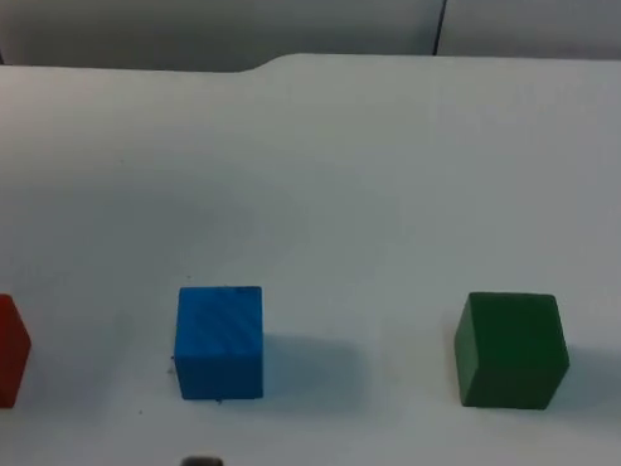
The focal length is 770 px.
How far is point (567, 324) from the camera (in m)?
0.491
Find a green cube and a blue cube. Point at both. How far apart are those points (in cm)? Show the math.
Green cube: pixel (509, 349), depth: about 42.3 cm
Blue cube: pixel (219, 343), depth: about 42.8 cm
Gap in the image plane: about 15.9 cm
Depth gap = 42.8 - 42.3 = 0.5 cm
Total distance = sqrt(gap in the image plane^2 + depth gap^2) = sqrt(15.9^2 + 0.5^2) = 15.9 cm
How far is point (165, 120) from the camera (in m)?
0.626
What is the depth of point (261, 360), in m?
0.429
